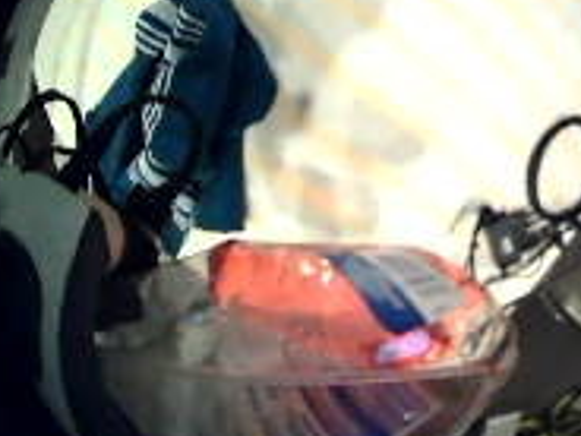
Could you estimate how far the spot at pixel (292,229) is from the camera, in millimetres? The spot at pixel (292,229) sits about 310 millimetres away.
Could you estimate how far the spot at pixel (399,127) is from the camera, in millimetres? The spot at pixel (399,127) sits about 221 millimetres away.
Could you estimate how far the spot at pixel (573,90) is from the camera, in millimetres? The spot at pixel (573,90) sits about 131 millimetres away.
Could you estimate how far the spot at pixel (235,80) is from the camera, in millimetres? The spot at pixel (235,80) sits about 222 millimetres away.
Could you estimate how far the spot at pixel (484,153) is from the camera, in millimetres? The spot at pixel (484,153) sits about 201 millimetres away.
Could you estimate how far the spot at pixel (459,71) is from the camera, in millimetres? The spot at pixel (459,71) sits about 178 millimetres away.
